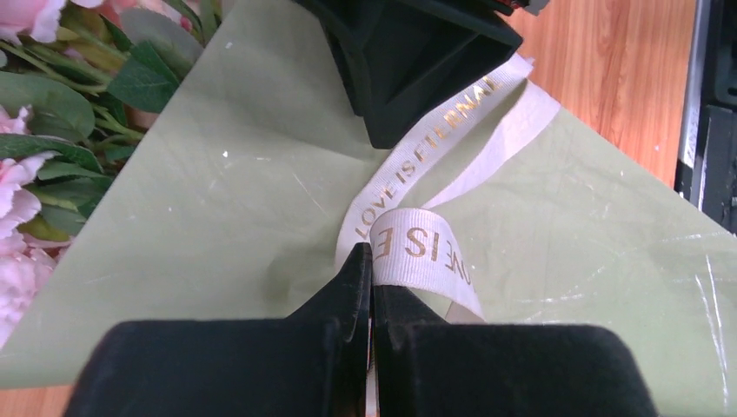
Distance of the paper at column 243, row 174 from the lens, in millimeters? A rough figure will do. Leave out the unit.
185
Checking: how far is the ribbon at column 426, row 243 from the paper at column 243, row 174, in millimeters? A rough figure will do. Leave out the unit.
112
Which has more distance from the camera: the spot at column 526, row 208 or the ribbon at column 426, row 243?
spot at column 526, row 208
Which object, the spot at column 187, row 286 or the spot at column 601, row 180, has more distance to the camera?
spot at column 601, row 180
What is the distance between the camera and the spot at column 63, row 274, in millimeters? A rough figure will do. Leave out the unit.
156
How far is the spot at column 72, row 38 from me, looking through this camera, in millimeters? A rough figure will do. Leave out the unit.
179
